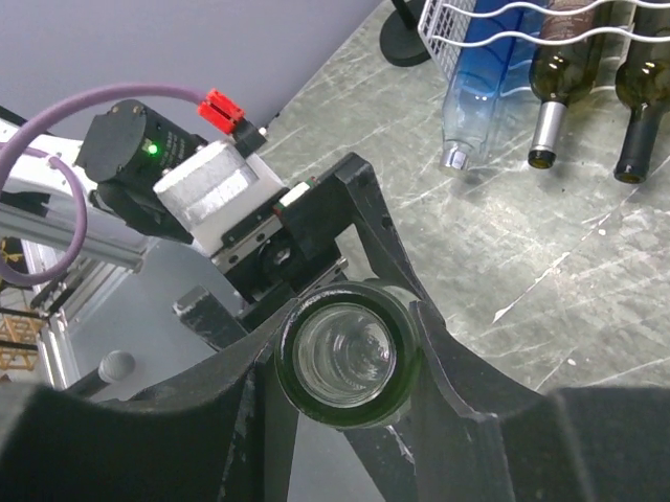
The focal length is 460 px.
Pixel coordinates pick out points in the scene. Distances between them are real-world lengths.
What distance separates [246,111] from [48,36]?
293 mm

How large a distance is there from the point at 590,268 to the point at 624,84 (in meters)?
0.195

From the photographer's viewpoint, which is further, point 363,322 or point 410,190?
point 410,190

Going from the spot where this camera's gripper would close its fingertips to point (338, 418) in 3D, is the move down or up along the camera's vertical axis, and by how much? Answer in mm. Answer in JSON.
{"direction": "down", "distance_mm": 22}

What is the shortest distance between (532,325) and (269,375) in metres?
0.447

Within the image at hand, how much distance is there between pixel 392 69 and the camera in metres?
0.687

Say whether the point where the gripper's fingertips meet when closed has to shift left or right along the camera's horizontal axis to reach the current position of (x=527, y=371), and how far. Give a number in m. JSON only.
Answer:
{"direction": "right", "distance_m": 0.197}

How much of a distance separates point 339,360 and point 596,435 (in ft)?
0.283

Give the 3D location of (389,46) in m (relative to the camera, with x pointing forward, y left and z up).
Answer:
(0.687, -0.085, 0.313)

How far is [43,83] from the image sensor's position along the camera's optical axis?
0.623 m

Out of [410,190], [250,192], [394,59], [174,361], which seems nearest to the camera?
[250,192]

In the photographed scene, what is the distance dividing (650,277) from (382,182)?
0.346 m

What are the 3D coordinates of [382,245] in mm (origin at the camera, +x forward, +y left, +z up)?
(286, -31, 4)

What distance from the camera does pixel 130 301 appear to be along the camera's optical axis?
2.781ft

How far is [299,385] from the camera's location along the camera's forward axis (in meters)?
0.109

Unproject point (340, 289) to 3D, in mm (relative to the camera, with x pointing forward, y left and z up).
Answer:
(116, -2, -10)

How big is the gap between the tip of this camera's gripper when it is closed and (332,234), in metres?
0.150

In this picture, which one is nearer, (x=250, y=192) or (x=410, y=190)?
(x=250, y=192)

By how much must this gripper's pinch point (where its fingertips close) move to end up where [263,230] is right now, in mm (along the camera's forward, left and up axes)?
(120, 48, 30)

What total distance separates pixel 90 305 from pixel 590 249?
87.0cm

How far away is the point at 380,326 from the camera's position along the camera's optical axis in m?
0.113

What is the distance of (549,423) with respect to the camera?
32 millimetres

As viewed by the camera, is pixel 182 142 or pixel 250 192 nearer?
pixel 250 192

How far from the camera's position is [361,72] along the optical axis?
28.29 inches

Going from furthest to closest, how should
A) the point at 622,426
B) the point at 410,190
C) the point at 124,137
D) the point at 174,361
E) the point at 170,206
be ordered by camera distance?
the point at 174,361 → the point at 410,190 → the point at 124,137 → the point at 170,206 → the point at 622,426

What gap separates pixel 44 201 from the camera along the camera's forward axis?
52.6 centimetres

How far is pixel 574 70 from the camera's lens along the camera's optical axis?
469 millimetres
